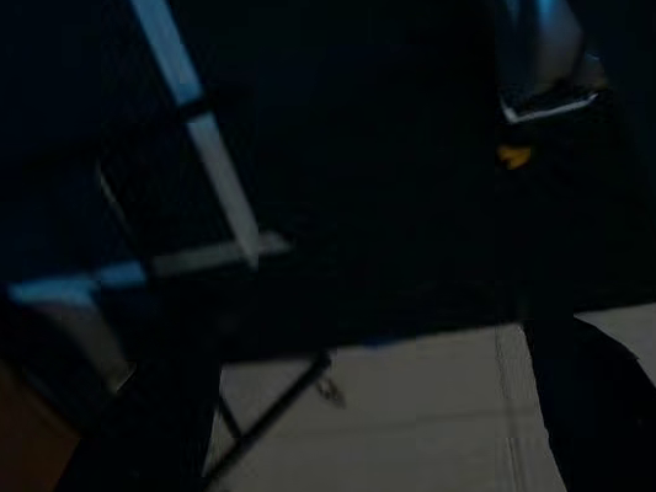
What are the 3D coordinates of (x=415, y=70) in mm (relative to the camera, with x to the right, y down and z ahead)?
(99, -198, 568)

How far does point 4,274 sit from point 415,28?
0.74 metres

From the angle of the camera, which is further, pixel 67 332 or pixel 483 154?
pixel 67 332

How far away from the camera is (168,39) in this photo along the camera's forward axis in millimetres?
606

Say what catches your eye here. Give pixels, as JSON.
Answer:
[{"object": "mat", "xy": [350, 149]}]

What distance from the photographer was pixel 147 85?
653 millimetres

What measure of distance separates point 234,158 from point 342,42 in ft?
0.68

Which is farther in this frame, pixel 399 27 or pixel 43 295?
pixel 43 295

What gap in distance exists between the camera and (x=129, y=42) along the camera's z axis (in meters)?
0.63

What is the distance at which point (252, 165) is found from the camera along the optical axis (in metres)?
0.68

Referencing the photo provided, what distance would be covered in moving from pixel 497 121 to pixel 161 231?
1.618ft

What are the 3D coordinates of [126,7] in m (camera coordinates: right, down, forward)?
(-0.237, -0.280, 0.600)

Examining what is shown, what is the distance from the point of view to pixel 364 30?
0.56m

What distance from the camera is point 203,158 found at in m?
0.68

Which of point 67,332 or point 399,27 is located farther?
point 67,332

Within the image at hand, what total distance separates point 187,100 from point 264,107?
3.89 inches

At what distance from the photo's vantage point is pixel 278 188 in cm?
69.7

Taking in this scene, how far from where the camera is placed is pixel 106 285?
0.81 metres
